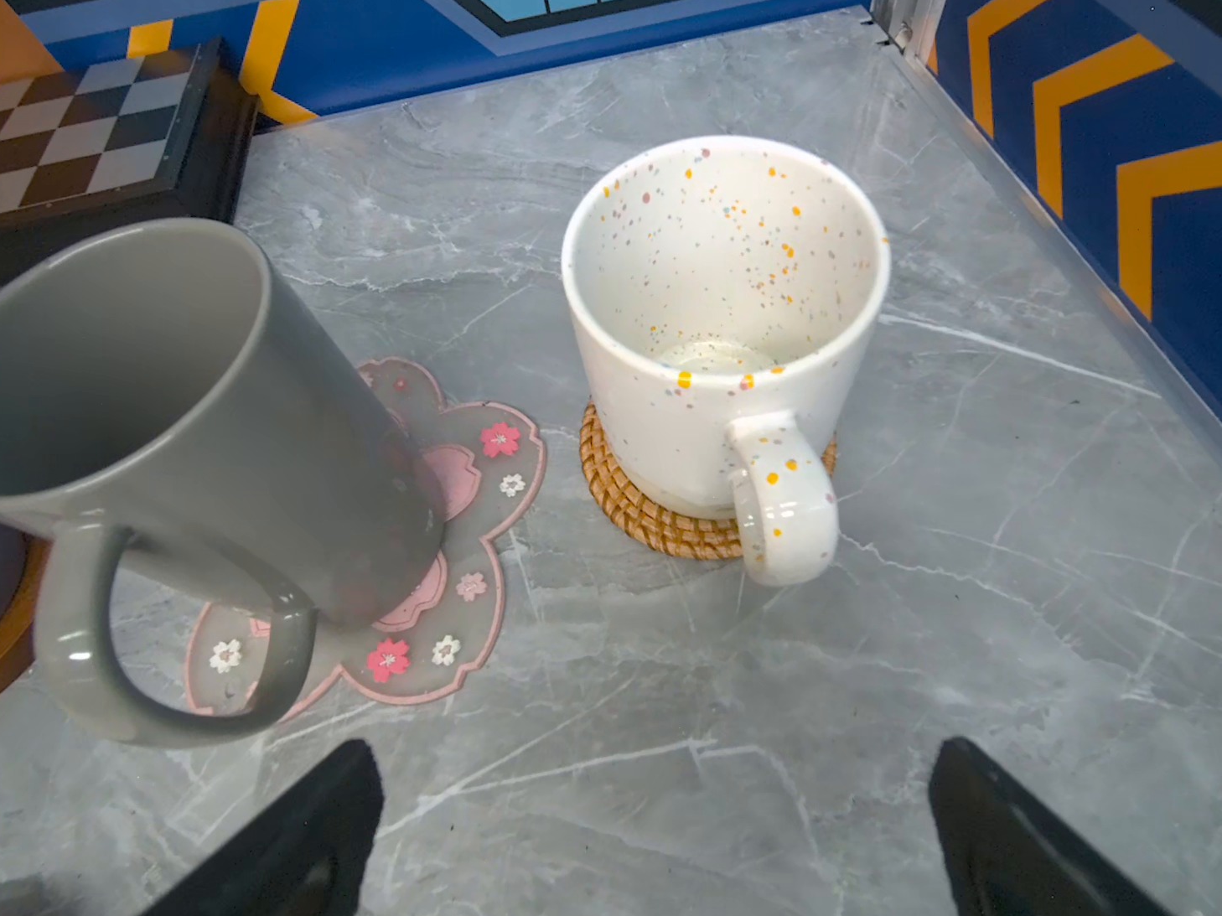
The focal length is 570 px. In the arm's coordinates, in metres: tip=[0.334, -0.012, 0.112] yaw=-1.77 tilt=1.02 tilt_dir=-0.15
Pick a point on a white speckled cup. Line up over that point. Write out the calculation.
White speckled cup: at (725, 307)
Going straight down, the gripper lands at: (675, 789)
Gap right in the image ≈ 0.027 m
Gap up in the image ≈ 0.159 m
Image right, in the arm's axes = (cos(yaw), sin(yaw)) = (cos(-1.77), sin(-1.77)) = (-0.198, -0.980)
Image up, in the arm's axes = (-sin(yaw), cos(yaw)) = (0.980, -0.198)
Move = gap right · image right + gap up · image up = 0.027 · (-0.198, -0.980) + 0.159 · (0.980, -0.198) = (0.150, -0.058) m
Target = tip + move = (0.334, -0.012) + (0.150, -0.058) = (0.484, -0.070) m
Distance to move = √(0.150² + (-0.058)²) = 0.161 m
Lined up to begin with (within 0.02 m)? 0.161 ≥ 0.02, so no
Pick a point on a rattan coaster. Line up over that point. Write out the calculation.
Rattan coaster: at (652, 525)
Going straight down, the gripper lands at: (675, 789)
Gap right in the image ≈ -0.007 m
Gap up in the image ≈ 0.084 m
Image right, in the arm's axes = (cos(yaw), sin(yaw)) = (cos(-1.77), sin(-1.77)) = (-0.198, -0.980)
Image up, in the arm's axes = (-sin(yaw), cos(yaw)) = (0.980, -0.198)
Move = gap right · image right + gap up · image up = -0.007 · (-0.198, -0.980) + 0.084 · (0.980, -0.198) = (0.084, -0.010) m
Target = tip + move = (0.334, -0.012) + (0.084, -0.010) = (0.418, -0.022) m
Distance to move = √(0.084² + (-0.010)²) = 0.085 m
Lined up to begin with (within 0.02 m)? 0.085 ≥ 0.02, so no
